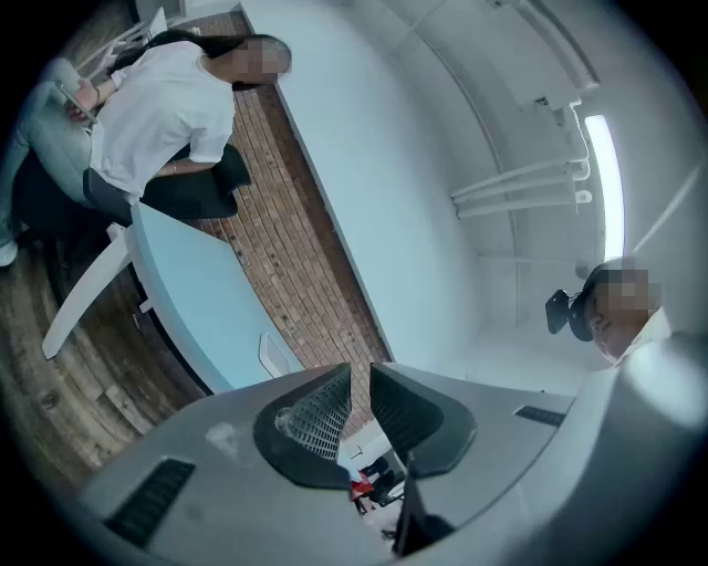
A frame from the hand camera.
**Question:** Who's farther from the camera here, the spot at (209, 242) or the spot at (401, 339)?
**Answer:** spot at (401, 339)

**Question:** Tell which is farther away: the spot at (251, 321) or the spot at (418, 261).
**Answer:** spot at (418, 261)

**Question:** Is it the spot at (261, 185) or the spot at (481, 192) that's farther from the camera?
**Answer:** spot at (481, 192)

**Question:** What is the depth value of the spot at (467, 343)? [metres] Digits only.
**Answer:** 1.97

**Question:** Measure the straight-line distance from the spot at (251, 321) to the spot at (261, 185). [metres] Digits only.
**Answer:** 0.88

